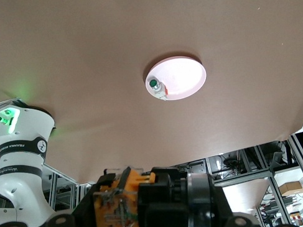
Input: What's the camera's distance to the surface at (40, 155) (m)? Leave out the unit.
Output: 0.727
Input: The surface at (14, 8) to the pink plate seen at (183, 75), how far (m)? Leave out the unit.
Output: 0.435
Input: Depth of the pink plate seen at (183, 75) from the viewer (m)? Leave out the unit.
Output: 0.713
Input: Which sits further from the lens, the surface at (250, 191) or the surface at (14, 8)?
Output: surface at (250, 191)
Input: For this image, is the camera closer to the surface at (44, 110) or not, when compared with the surface at (196, 182)? (yes/no)
Output: no
Input: For this photo, is the surface at (236, 123) or the surface at (103, 43) closer to the camera?
Output: surface at (103, 43)
